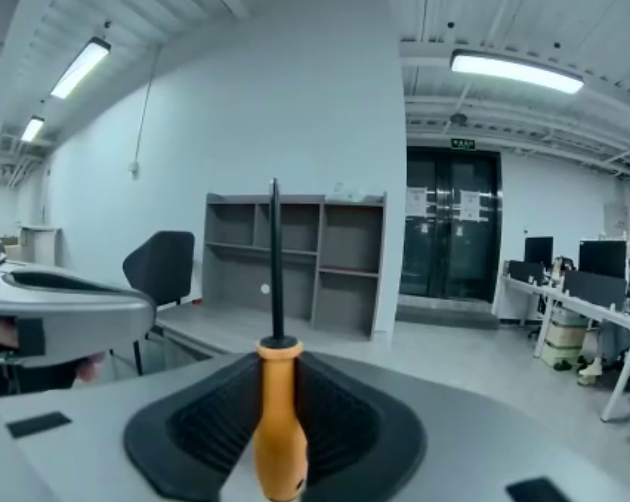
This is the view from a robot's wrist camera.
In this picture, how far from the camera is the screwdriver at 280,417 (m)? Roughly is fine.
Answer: 0.10
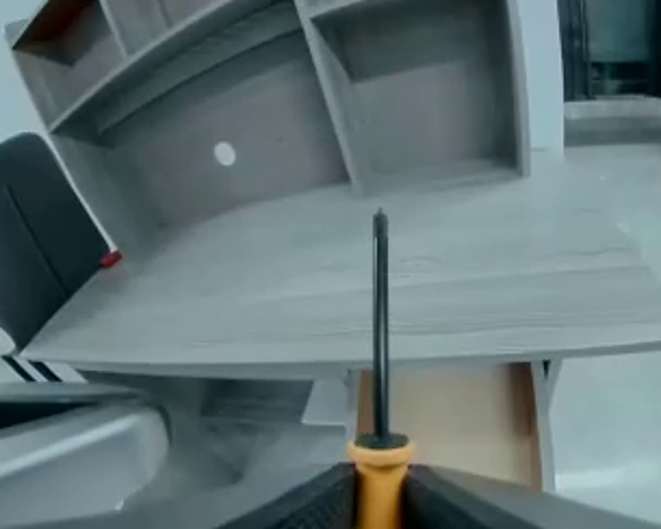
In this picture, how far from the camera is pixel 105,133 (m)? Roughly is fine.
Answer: 0.72
